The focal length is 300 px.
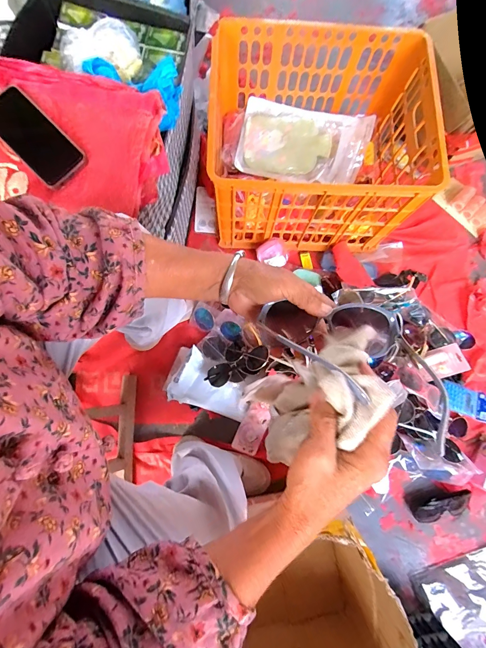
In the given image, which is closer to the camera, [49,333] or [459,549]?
[49,333]

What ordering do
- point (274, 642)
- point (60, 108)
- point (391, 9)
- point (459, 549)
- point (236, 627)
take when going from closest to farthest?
point (236, 627) → point (60, 108) → point (274, 642) → point (459, 549) → point (391, 9)

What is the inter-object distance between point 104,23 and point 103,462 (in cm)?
71.9

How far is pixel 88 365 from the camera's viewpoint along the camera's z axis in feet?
2.543

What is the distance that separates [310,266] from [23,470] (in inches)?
30.36

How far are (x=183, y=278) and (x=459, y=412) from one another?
806 mm

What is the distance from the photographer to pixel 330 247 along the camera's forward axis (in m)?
0.833

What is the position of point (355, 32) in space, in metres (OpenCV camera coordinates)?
(0.253, -0.655, 0.678)

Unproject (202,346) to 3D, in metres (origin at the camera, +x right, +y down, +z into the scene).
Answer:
(-0.102, 0.057, 0.753)

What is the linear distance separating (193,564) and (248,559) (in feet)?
0.167

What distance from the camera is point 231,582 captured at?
0.238 metres

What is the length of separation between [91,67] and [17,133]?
16.8 centimetres

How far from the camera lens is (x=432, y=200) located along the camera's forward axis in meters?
0.913

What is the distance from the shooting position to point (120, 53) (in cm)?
53.8

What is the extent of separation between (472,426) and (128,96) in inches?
40.17

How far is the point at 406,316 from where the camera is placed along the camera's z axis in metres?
0.823

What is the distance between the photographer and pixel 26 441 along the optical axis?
222 millimetres

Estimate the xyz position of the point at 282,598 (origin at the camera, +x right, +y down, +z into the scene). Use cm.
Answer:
(9.2, 64.2, 70.6)

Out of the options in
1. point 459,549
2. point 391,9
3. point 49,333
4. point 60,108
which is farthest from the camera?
point 391,9

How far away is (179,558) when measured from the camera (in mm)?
260

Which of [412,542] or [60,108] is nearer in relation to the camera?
[60,108]

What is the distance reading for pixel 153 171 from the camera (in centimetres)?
48.1

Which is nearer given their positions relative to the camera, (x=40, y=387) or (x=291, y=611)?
(x=40, y=387)
